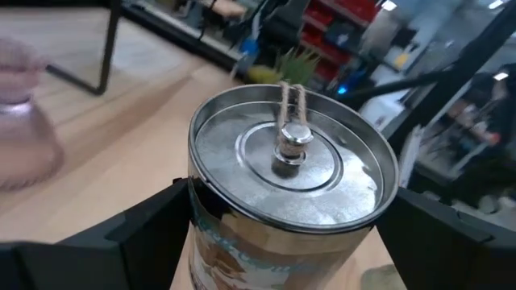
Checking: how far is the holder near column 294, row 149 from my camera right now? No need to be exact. 9 cm
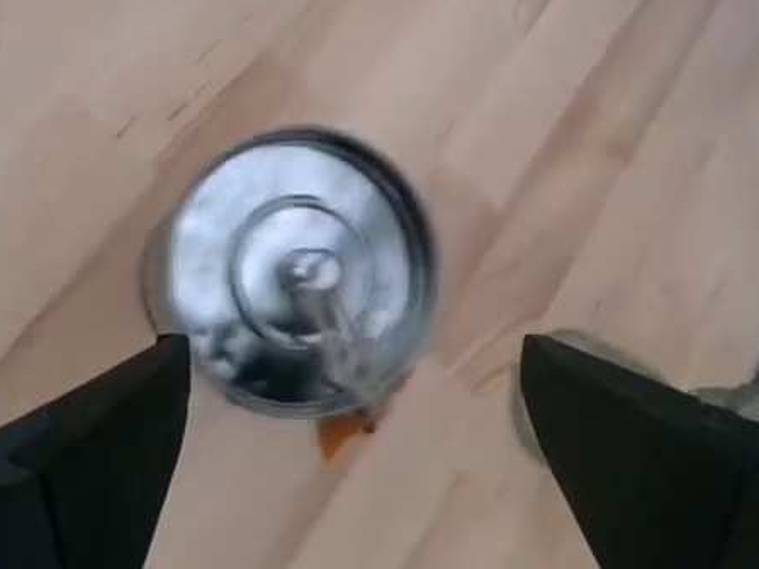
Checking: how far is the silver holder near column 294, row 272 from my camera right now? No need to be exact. 14 cm
